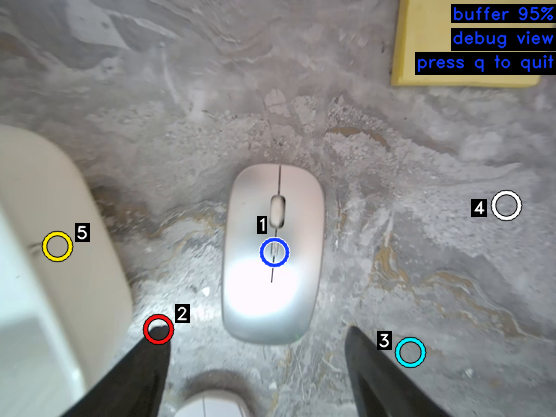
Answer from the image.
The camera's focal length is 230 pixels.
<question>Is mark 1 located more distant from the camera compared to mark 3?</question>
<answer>nope</answer>
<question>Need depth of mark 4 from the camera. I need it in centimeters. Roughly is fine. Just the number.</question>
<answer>16</answer>
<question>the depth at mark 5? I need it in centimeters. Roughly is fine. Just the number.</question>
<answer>9</answer>
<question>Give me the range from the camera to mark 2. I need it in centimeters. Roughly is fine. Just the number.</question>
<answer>9</answer>
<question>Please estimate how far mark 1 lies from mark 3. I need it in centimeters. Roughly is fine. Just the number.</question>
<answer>13</answer>
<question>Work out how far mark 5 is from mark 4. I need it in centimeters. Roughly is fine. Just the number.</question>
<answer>25</answer>
